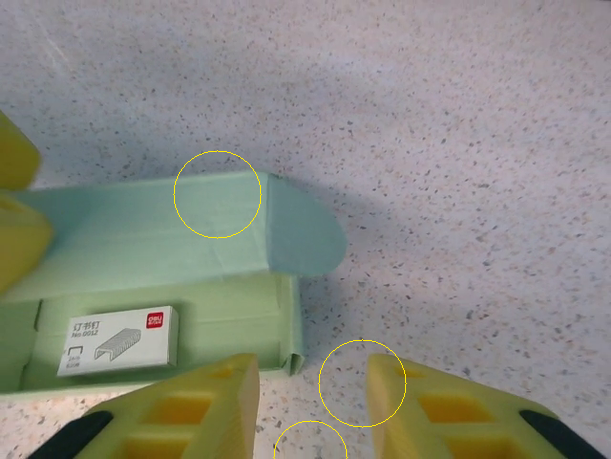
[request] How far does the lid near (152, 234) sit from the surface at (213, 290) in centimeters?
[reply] 12.4 centimeters
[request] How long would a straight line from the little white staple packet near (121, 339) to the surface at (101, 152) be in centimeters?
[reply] 15.8 centimeters
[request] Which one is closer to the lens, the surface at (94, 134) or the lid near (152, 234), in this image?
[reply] the lid near (152, 234)
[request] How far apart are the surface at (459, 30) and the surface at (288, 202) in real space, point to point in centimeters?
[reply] 34.0 centimeters
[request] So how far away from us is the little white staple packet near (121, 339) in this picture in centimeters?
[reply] 19.3 centimeters
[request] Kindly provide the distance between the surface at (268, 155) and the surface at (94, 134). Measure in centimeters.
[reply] 14.0 centimeters
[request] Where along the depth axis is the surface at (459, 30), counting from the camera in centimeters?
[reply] 35.6 centimeters
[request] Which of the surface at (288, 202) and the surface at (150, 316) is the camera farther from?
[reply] the surface at (150, 316)
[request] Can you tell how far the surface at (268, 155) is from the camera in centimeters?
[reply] 27.6 centimeters
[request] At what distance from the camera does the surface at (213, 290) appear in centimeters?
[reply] 22.1 centimeters
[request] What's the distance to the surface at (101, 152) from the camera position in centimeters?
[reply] 28.1 centimeters
